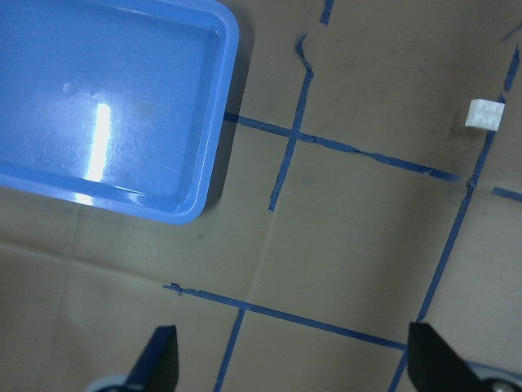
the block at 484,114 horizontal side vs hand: right
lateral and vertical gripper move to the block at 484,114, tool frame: 25 cm right; 13 cm up
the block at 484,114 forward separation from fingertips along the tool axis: 30 cm
